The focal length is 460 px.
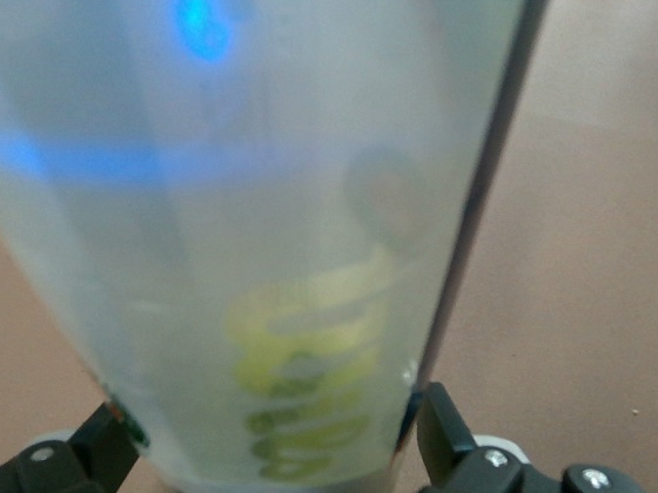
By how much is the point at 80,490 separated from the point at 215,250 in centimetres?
10.5

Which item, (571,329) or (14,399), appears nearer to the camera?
(14,399)

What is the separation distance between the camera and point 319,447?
0.131 metres

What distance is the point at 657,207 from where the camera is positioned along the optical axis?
29.7 centimetres

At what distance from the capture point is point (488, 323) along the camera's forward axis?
0.753 feet

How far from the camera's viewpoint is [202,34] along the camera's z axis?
0.208m

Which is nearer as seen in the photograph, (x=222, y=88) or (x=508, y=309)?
(x=222, y=88)

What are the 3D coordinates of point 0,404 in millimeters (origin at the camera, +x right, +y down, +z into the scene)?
(-143, 69, 193)

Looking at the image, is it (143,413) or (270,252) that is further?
(270,252)

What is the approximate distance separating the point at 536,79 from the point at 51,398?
17.84 inches

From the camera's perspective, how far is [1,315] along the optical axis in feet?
0.742

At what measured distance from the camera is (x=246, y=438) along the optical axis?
0.127 m

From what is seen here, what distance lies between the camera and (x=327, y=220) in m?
0.203

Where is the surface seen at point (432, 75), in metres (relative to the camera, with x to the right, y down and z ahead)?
(0.061, -0.101, 0.269)

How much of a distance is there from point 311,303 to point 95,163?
0.375 ft

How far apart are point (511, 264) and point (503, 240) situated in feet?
0.065

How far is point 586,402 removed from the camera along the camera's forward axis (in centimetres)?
20.1

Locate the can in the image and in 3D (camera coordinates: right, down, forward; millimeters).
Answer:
[264, 247], at (-27, 0, 188)
